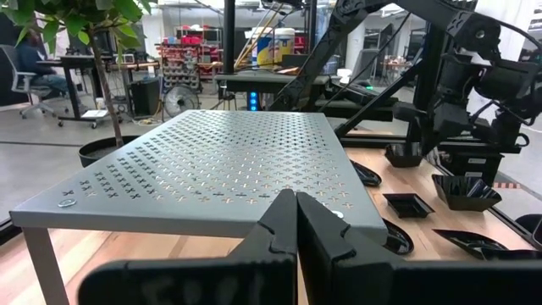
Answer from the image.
Of point (409,198) and point (411,268), the one nearer the lens is point (411,268).
The distance separating point (312,214) and point (404,198) is roughly 487 mm.
From the camera, point (404,198) is more distant than point (252,234) by 437 mm.
From where the picture was taken, point (438,179) is about 524 mm away.
